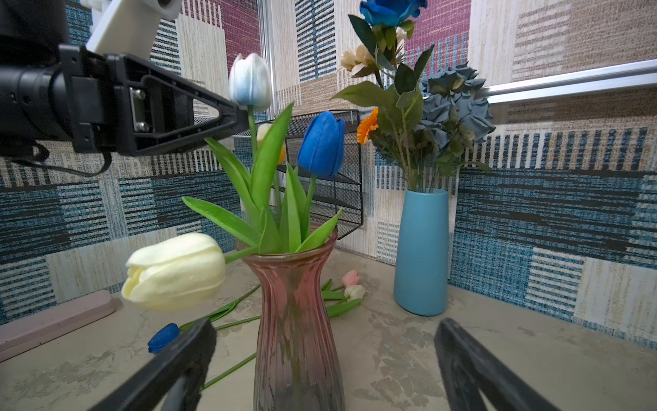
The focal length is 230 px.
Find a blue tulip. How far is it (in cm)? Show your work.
Position in the image: (322, 144)
Endpoints: (303, 137), (343, 150)
Apparent size = sqrt((343 - 303)^2 + (150 - 137)^2) = 42 px
Real size ≈ 3.3 cm
Depth = focal length * real size / apparent size = 230 * 3.3 / 42 = 18.1 cm
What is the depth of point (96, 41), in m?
0.18
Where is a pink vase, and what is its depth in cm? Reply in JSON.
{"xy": [297, 365], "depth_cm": 21.5}
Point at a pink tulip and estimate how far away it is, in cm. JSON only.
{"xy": [350, 280], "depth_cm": 50.7}
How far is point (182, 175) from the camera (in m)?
0.69
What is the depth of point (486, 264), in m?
0.52
